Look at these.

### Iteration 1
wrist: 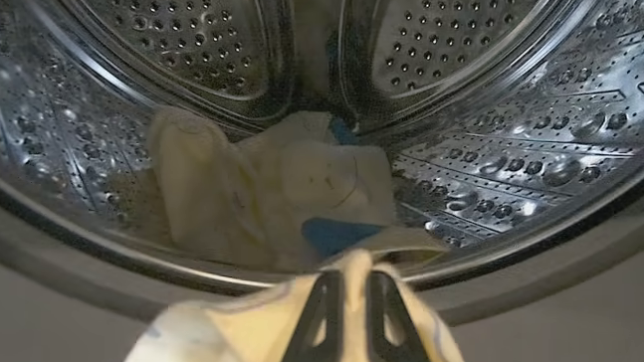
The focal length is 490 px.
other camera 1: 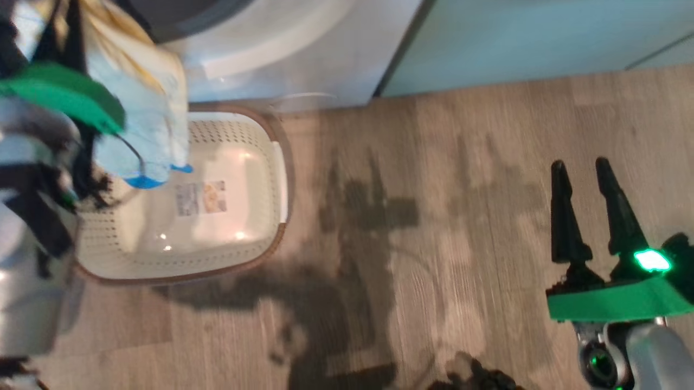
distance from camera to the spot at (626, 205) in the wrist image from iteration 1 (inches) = 7

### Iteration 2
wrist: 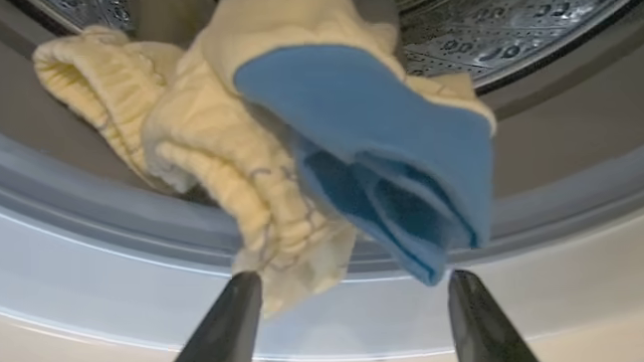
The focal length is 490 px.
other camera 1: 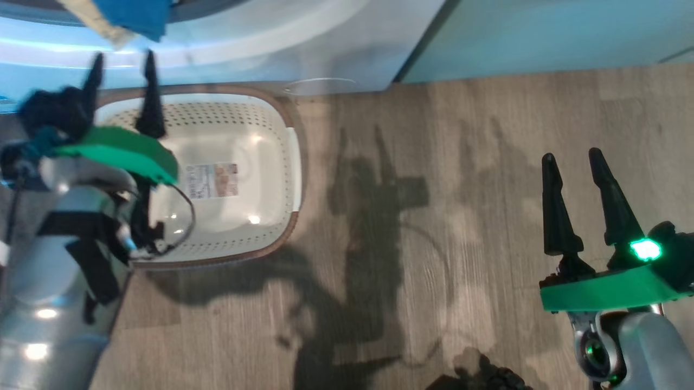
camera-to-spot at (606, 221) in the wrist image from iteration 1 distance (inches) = 7
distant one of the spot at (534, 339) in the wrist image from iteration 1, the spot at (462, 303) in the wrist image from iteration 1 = spot at (462, 303) in the wrist image from iteration 1
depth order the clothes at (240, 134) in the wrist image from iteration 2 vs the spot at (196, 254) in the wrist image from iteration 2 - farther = spot at (196, 254) in the wrist image from iteration 2
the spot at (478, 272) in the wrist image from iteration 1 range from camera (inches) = 8
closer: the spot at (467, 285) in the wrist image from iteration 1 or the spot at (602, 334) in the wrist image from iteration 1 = spot at (602, 334) in the wrist image from iteration 1
